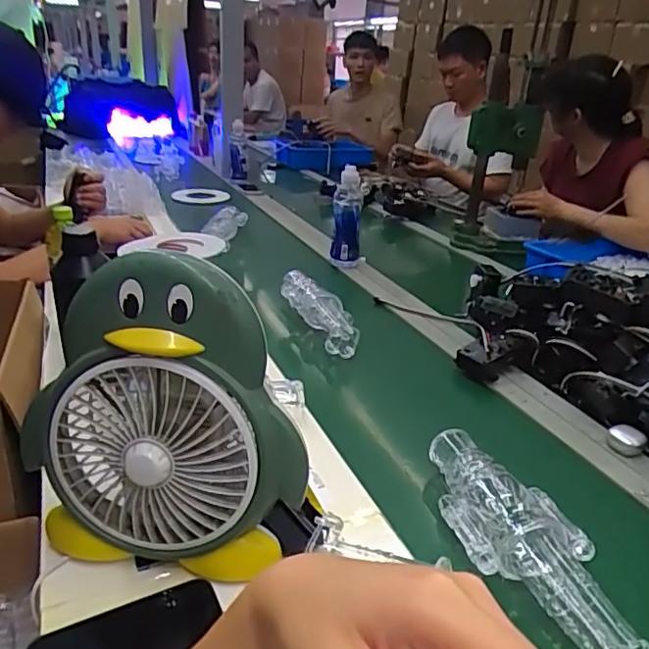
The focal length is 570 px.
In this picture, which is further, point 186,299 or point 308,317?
point 308,317

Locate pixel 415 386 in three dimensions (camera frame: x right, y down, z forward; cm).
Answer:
(18.4, 12.6, 115.4)

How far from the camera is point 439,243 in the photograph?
1680mm

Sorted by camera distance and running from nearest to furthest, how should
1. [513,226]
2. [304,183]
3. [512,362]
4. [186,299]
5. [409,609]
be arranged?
[409,609]
[186,299]
[512,362]
[513,226]
[304,183]

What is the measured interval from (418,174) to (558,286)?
1.351 metres

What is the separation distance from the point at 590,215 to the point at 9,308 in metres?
1.314

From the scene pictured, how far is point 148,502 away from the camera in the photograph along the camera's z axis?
1.677 feet

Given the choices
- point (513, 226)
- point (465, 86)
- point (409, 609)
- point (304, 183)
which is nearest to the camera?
point (409, 609)

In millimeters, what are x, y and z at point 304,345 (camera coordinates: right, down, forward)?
(-38, 40, 1085)

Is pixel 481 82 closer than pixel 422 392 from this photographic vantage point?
No

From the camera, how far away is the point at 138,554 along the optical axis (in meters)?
0.531

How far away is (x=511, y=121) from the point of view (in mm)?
1424

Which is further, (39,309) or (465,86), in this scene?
(465,86)

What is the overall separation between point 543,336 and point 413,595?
81.8cm

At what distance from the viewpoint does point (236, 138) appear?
2.309m

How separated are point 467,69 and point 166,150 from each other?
4.664 ft

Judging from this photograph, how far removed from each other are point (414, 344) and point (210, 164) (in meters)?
1.912

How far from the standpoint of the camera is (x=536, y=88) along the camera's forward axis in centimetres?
143.2

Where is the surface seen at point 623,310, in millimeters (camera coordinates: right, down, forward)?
(441, -21, 842)

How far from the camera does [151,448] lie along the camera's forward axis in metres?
0.475

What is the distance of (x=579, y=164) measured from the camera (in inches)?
63.94

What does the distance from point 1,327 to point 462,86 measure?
1.838 meters

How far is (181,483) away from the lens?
0.495m
